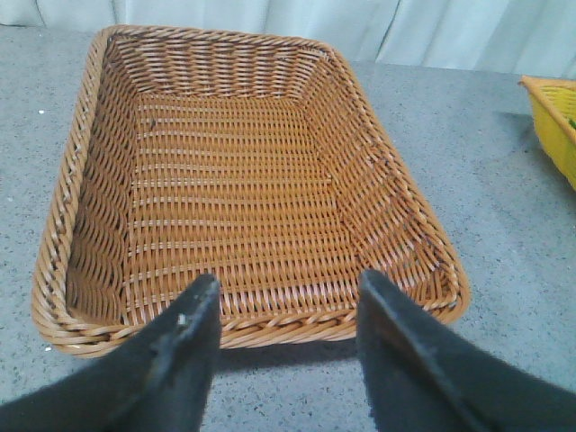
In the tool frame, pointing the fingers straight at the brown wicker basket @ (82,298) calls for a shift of 0.106 meters left and 0.060 meters down.
